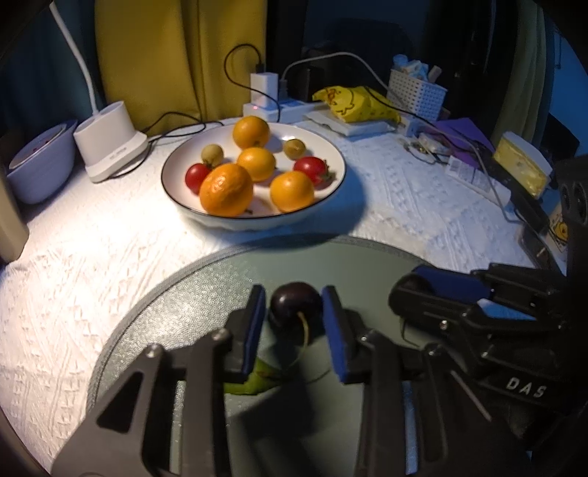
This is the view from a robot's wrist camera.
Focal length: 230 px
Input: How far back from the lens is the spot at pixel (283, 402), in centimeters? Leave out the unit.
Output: 9.6
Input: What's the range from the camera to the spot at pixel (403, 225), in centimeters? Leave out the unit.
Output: 19.7
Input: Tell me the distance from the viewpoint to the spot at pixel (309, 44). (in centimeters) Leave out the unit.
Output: 34.6
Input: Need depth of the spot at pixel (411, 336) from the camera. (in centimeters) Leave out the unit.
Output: 12.4
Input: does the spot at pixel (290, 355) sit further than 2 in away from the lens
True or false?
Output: true
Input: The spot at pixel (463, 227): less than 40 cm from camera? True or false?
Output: true
